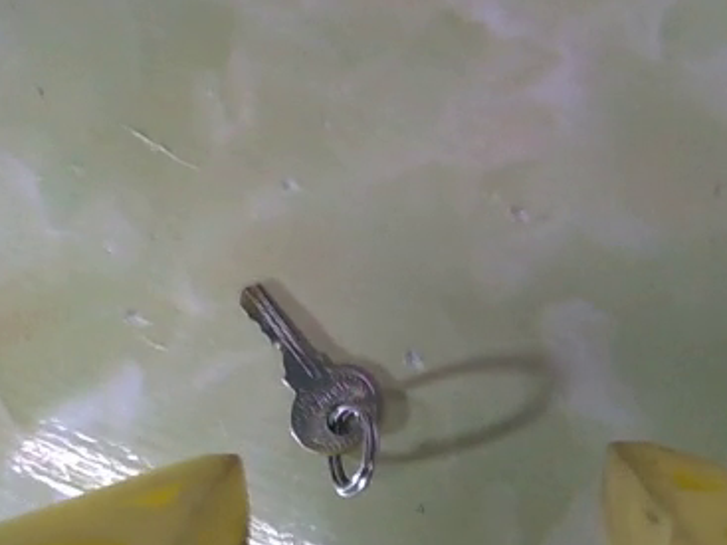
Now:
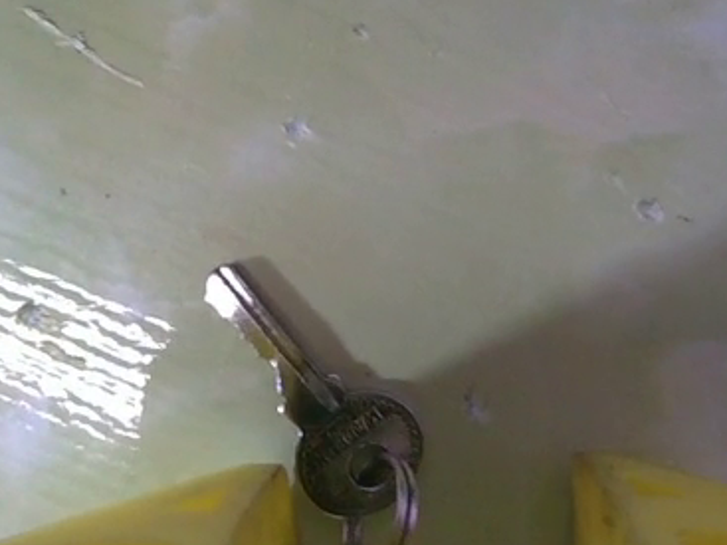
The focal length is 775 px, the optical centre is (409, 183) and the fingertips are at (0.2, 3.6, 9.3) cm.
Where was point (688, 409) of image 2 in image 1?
[562, 350]
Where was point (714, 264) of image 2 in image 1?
[567, 245]
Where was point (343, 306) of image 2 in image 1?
[325, 302]
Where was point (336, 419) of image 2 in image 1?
[319, 386]
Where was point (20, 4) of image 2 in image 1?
[129, 129]
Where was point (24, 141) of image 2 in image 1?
[131, 210]
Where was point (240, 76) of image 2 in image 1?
[255, 157]
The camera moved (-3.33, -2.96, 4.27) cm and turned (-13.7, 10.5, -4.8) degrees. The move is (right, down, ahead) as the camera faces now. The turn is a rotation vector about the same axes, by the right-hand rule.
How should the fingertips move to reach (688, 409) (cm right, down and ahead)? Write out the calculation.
Match in image 1: (562, 350)
Lens distortion: small
With the camera's turn undone = (562, 350) rotated by (13.7, -10.5, 4.8) degrees = (409, 166)
Shift in x = 409 − 688 = -279 px
Pixels from centre = 409 − 409 = 0 px
Depth = (focal length × move right − pixels from centre × move ahead) / shift = (775 × (-3.33) − 0 × 4.27) / (-279) = (-2580.75 − 0) / (-279) = -2580.75 / (-279) = 9.2 cm
Right of the camera = (x − centre x) × depth / focal length = (688 − 409) × 9.2 / 775 = 3.3 cm
Down from the camera = (y − centre y) × depth / focal length = (409 − 183) × 9.2 / 775 = 2.7 cm
From the fingertips = (right, down, depth) − fingertips = (3.3, 2.7, 9.2) − (0.2, 3.6, 9.3) = (3.1, -0.9, -0.1) cm
Is that point where the fingertips would close? maybe
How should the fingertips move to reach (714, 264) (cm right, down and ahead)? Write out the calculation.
Match in image 1: (567, 245)
Lens distortion: small
With the camera's turn undone = (567, 245) rotated by (13.7, -10.5, 4.8) degrees = (425, 66)
Shift in x = 425 − 714 = -289 px
Pixels from centre = 425 − 409 = 16 px
Depth = (focal length × move right − pixels from centre × move ahead) / shift = (775 × (-3.33) − 16 × 4.27) / (-289) = (-2580.75 − 68.32) / (-289) = -2649.07 / (-289) = 9.2 cm
Right of the camera = (x − centre x) × depth / focal length = (714 − 409) × 9.2 / 775 = 3.6 cm
Down from the camera = (y − centre y) × depth / focal length = (264 − 183) × 9.2 / 775 = 1.0 cm
From the fingertips = (right, down, depth) − fingertips = (3.6, 1.0, 9.2) − (0.2, 3.6, 9.3) = (3.4, -2.6, -0.1) cm
Is that point where the fingertips would close? no
